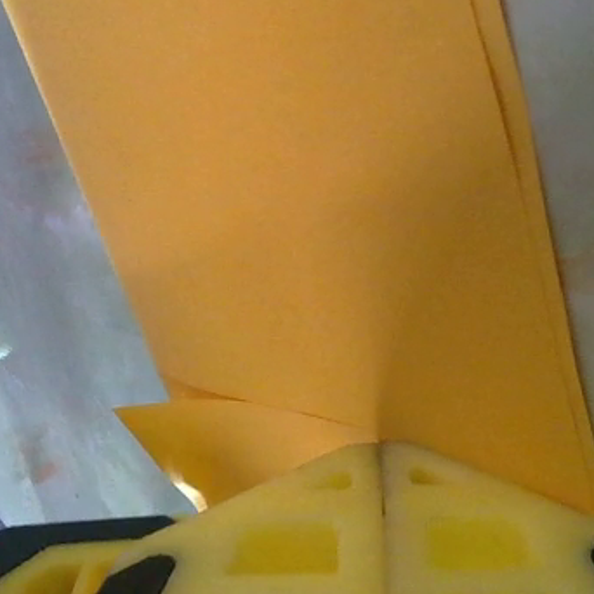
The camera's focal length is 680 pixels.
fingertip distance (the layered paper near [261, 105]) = 5 centimetres.
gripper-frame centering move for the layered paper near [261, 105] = 1 centimetre left and 5 centimetres up.
